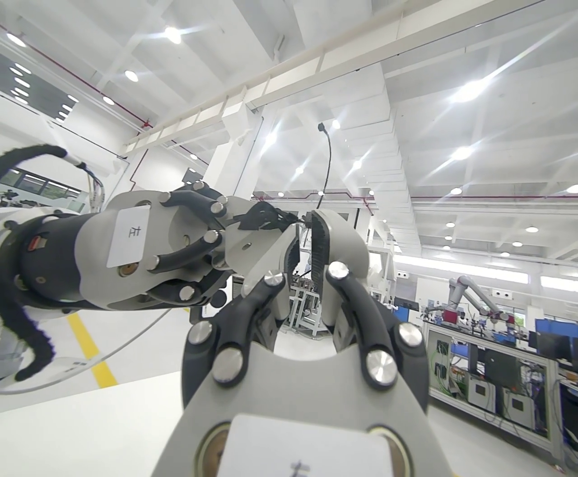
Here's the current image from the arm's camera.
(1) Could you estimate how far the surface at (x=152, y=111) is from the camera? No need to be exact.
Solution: 603 cm.
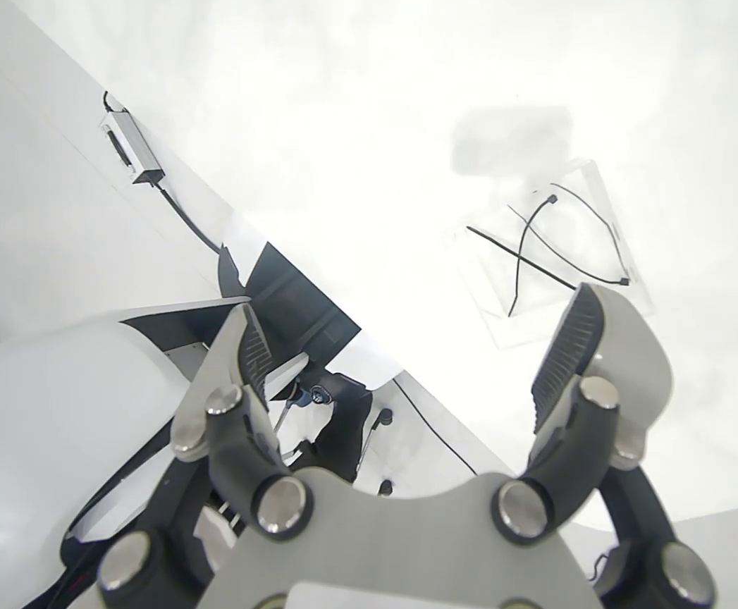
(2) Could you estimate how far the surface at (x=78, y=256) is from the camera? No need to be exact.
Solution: 209 cm.
